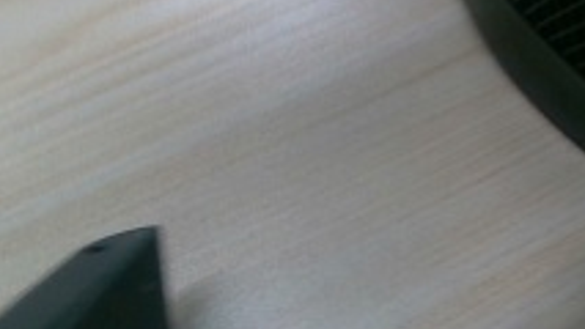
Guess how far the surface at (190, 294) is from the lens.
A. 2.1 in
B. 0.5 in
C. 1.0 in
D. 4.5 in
D.
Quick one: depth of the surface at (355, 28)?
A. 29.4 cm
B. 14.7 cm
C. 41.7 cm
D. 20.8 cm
B.
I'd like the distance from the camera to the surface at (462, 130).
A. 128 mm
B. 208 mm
A.
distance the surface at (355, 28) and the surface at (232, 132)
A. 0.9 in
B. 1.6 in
B.
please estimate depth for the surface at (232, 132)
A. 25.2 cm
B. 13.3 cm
B.
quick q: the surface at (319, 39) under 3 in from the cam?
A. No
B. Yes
A.
